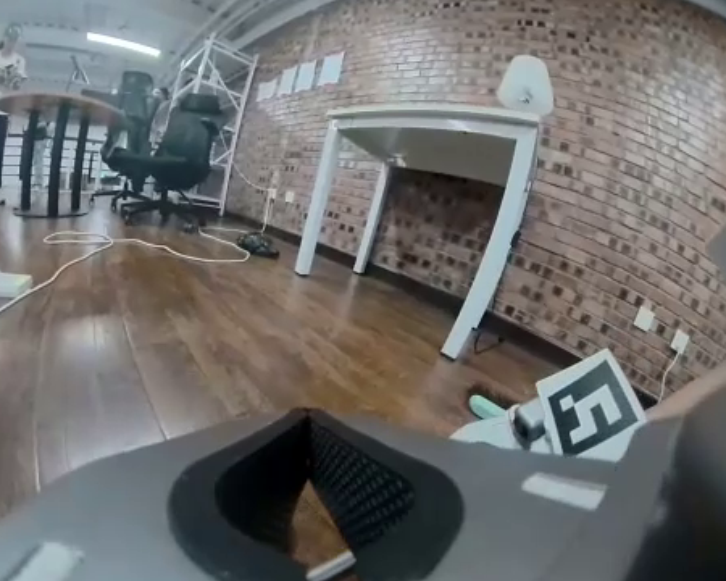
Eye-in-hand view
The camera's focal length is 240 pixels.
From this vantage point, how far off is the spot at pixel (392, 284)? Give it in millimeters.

1507 mm

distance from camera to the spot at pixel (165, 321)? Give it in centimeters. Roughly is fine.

43 cm

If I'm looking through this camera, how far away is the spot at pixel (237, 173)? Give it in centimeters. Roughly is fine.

230 cm

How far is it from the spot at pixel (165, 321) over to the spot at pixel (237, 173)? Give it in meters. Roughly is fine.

2.51 m

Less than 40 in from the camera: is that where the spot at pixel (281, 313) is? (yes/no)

yes

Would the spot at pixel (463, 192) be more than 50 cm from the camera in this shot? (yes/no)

yes

